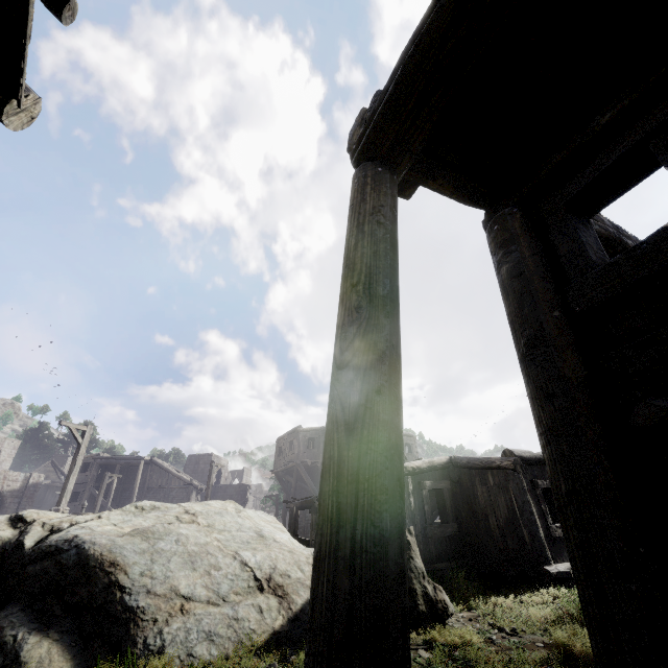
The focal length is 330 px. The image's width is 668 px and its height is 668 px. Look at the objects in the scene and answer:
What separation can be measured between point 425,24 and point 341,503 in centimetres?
310

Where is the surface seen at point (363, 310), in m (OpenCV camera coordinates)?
(0.19, -0.15, 2.17)

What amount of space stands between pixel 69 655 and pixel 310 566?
3797 millimetres

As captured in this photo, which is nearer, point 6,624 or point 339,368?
point 339,368

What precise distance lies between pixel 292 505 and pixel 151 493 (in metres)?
29.9

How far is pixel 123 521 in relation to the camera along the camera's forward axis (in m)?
6.20

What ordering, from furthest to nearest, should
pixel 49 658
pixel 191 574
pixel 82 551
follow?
1. pixel 191 574
2. pixel 82 551
3. pixel 49 658

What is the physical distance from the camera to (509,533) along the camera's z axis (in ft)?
30.1

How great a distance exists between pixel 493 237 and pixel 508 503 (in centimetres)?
871

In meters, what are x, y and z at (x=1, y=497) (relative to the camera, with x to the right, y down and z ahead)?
(-32.38, 15.91, 32.53)

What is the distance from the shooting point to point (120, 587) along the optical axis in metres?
4.60

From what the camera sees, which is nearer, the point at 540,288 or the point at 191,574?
the point at 540,288

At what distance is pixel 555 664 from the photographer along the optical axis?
12.8 feet

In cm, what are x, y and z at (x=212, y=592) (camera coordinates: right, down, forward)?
(-190, 404, 522)

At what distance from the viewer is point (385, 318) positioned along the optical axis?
7.06ft

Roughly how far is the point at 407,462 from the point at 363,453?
9.90 meters

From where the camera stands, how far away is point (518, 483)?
945cm

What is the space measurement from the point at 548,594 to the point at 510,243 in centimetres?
823

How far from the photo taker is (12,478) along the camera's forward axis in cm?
3341

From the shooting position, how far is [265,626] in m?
5.21

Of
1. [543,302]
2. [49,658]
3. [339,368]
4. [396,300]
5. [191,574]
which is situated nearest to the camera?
[339,368]

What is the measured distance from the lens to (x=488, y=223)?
4105 millimetres

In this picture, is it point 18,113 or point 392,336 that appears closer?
point 392,336
